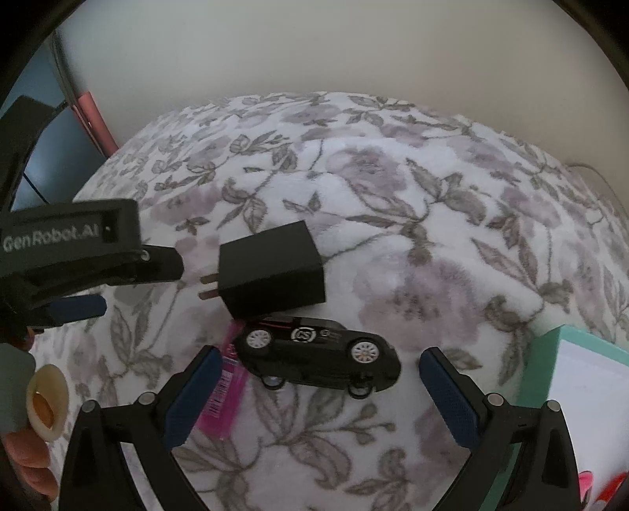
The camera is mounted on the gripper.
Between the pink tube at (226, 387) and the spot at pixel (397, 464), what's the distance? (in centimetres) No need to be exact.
Approx. 9 centimetres

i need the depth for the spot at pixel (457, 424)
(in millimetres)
Approx. 66 millimetres

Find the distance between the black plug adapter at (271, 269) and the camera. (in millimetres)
Approx. 107 millimetres

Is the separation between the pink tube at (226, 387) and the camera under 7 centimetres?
No

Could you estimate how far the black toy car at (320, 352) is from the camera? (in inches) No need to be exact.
Approx. 4 inches

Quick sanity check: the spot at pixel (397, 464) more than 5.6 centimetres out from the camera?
Yes

